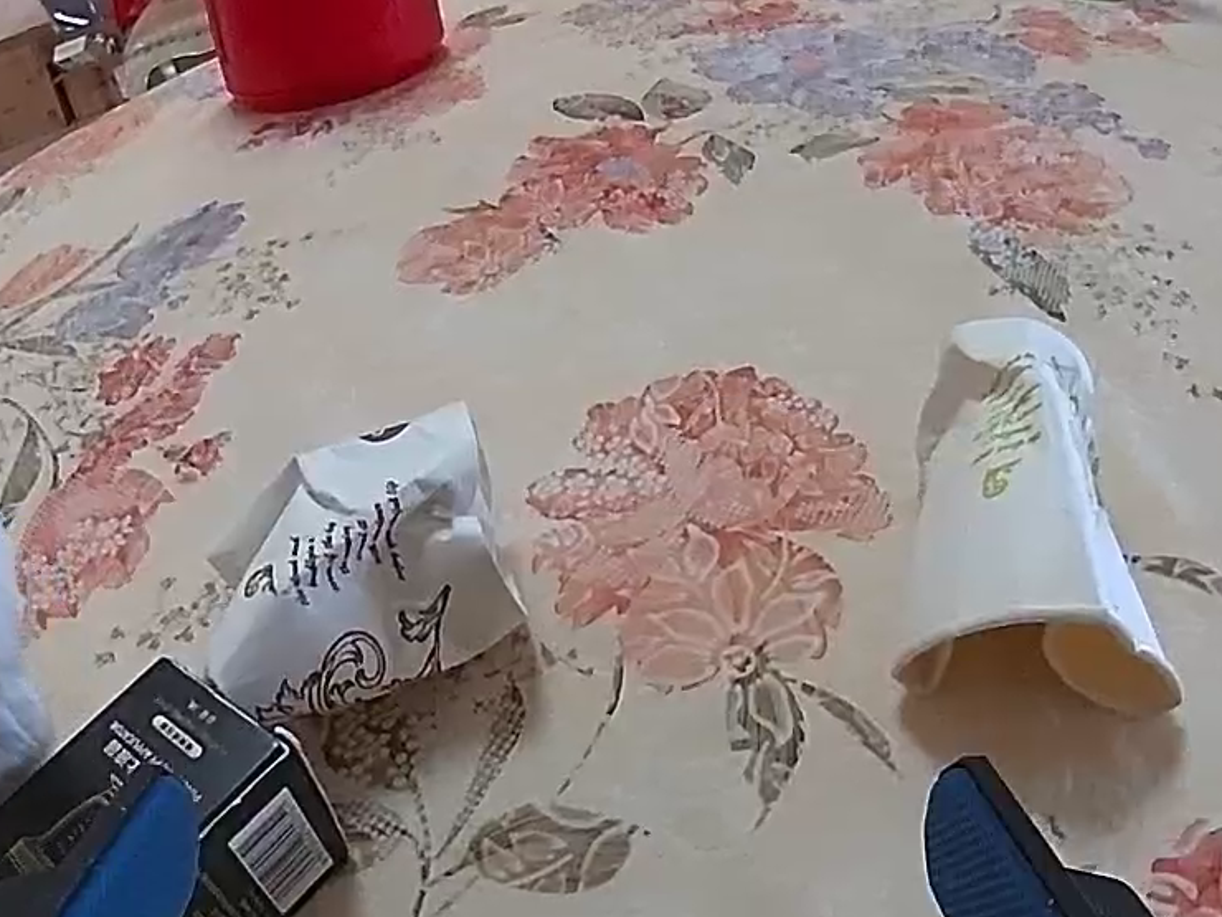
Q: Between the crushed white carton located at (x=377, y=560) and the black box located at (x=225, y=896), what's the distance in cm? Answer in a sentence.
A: I get 7.2 cm.
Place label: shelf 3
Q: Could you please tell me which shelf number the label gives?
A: The label gives shelf 3.
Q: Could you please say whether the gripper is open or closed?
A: The gripper is open.
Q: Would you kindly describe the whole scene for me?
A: A cream surface with a pattern of reddish and bluish flowers fills most of the view. Two crumpled white paper cups with printed designs rest on it, one on the left and one on the right, and a black box with a barcode is at the lower left. A red object stands towards the back, and two blue and black gripper fingers reach in from the bottom corners.
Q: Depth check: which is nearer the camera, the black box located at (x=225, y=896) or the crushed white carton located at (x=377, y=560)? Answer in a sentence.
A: The black box is closer to the camera.
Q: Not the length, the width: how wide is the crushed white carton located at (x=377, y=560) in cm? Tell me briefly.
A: Probably around 5.8 cm.
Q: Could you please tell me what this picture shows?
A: It shows crumpled white paper cups and a black box on a floral-patterned surface, with a red object farther back and blue-padded gripper fingers at the bottom edge.
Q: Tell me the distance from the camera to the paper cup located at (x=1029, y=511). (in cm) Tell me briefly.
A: Close to 18.3 cm.
